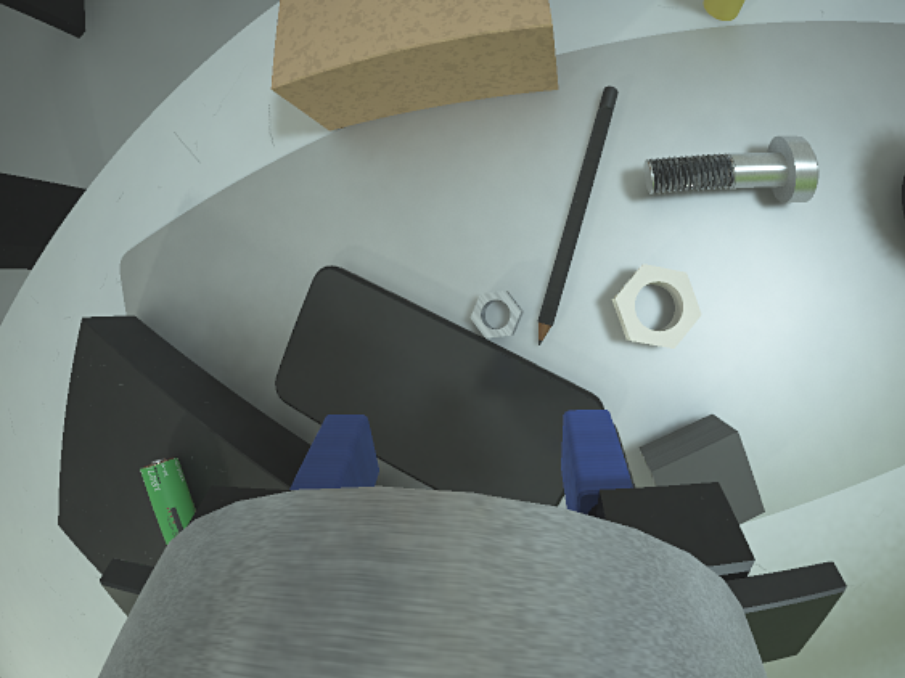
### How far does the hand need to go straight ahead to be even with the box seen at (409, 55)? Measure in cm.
Looks like 11.7 cm.

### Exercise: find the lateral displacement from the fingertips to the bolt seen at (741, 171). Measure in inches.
4.2 in to the right, approximately.

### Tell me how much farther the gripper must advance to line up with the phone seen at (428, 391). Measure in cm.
About 10.2 cm.

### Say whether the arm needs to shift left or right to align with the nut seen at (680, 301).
It's right for the nut seen at (680, 301).

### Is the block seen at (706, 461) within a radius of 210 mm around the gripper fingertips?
Yes

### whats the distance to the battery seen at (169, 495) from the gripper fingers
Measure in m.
About 0.173 m.

